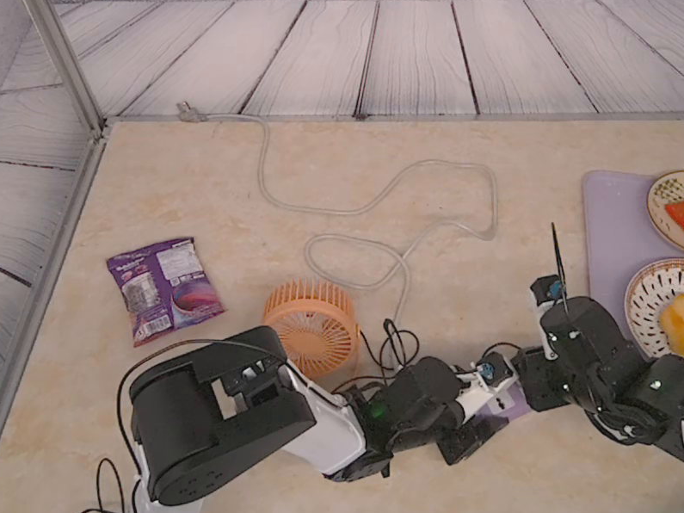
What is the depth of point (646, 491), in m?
0.815
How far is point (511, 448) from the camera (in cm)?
84.3
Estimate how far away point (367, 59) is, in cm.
116.7
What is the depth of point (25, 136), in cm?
103.4
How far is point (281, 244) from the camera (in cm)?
105.7
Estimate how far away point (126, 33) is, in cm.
112.7
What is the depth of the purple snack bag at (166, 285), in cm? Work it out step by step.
Endpoints: (123, 301), (208, 269)
Physical size ≈ 13.0 cm
Apparent size = √((208 − 123)² + (301 − 269)²) = 91 px
Focal length ≈ 650 px
Distance = focal length × physical size / apparent size = 650 × 13.0 / 91 = 92.9 cm
